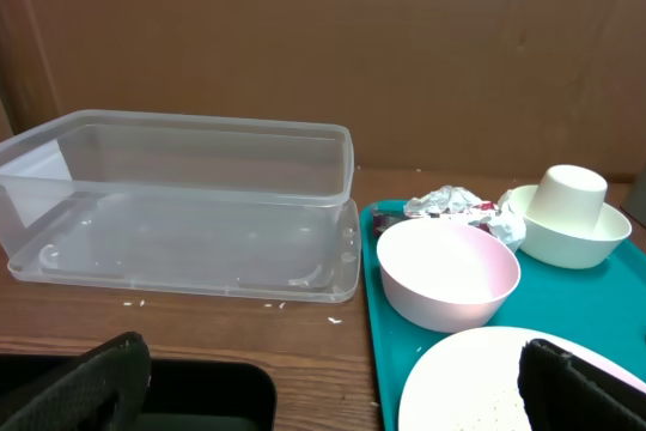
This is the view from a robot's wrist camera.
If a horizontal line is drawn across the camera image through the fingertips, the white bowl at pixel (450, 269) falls above it.
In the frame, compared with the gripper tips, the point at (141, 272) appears higher.
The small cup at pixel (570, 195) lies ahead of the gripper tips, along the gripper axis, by 28.2 centimeters.
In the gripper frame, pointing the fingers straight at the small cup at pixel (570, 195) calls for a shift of 23.2 centimeters to the right and 7.7 centimeters down.
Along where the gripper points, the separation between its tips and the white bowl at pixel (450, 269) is 24.3 centimeters.
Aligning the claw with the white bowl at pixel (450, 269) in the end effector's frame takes 11.0 centimeters to the right and 13.8 centimeters down.
